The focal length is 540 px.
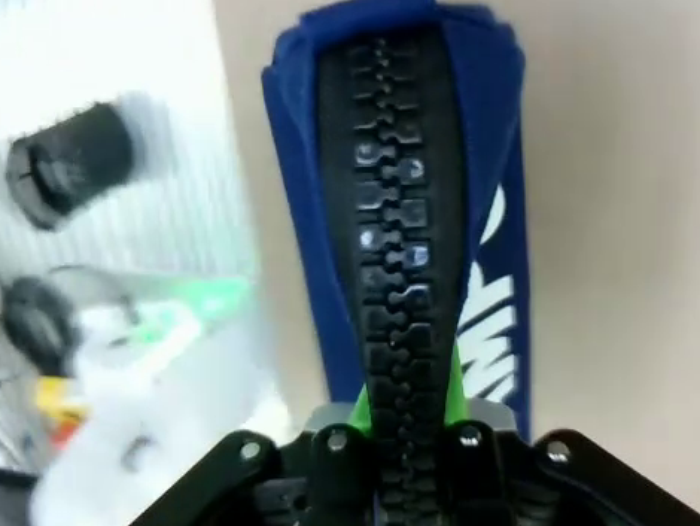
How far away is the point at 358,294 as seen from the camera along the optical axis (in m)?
0.10

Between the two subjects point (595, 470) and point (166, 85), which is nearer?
point (595, 470)

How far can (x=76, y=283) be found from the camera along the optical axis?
51.9 cm

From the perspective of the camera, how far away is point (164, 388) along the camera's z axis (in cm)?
44.0

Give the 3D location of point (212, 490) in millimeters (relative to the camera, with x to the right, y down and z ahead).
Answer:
(-27, 44, 96)

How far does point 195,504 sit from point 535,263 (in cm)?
19.1

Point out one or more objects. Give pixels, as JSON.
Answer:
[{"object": "pouch", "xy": [495, 166]}]

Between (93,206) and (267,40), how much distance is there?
347mm

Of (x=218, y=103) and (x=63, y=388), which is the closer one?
(x=218, y=103)

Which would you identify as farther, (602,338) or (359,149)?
(602,338)

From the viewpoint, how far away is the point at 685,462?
10.55 inches

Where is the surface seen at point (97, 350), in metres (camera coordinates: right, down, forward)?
(-0.239, 0.084, 0.471)

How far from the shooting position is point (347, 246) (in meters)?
0.10

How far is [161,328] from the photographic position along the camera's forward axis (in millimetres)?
477

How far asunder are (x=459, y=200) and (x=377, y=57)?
3.2 cm

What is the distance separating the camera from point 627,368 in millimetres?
250

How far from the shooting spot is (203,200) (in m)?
0.45

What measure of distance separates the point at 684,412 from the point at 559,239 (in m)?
0.13
